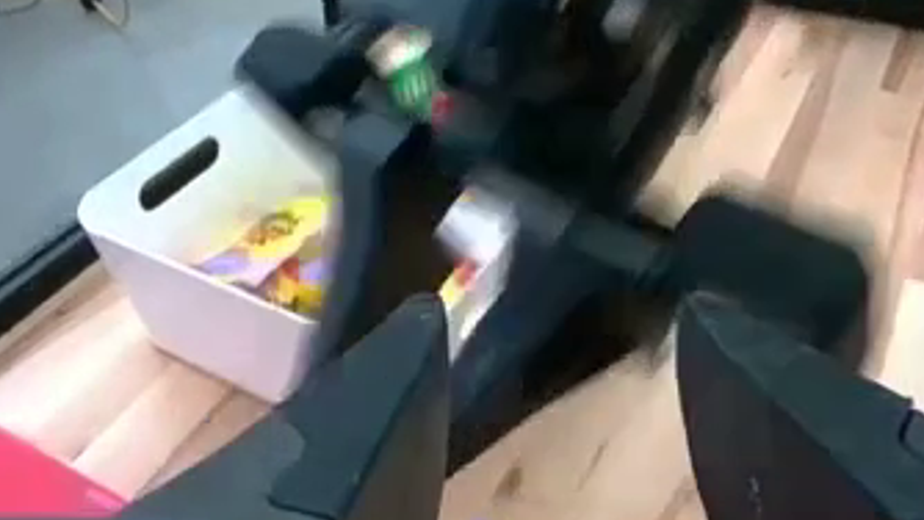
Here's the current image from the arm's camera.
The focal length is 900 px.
answer left or right: which way must the white bin seen at 239,159 move to be horizontally centred in the image?

right

Assess: does a 9in forward motion of the gripper take the fingertips past the white bin seen at 239,159? Answer yes or no.

No

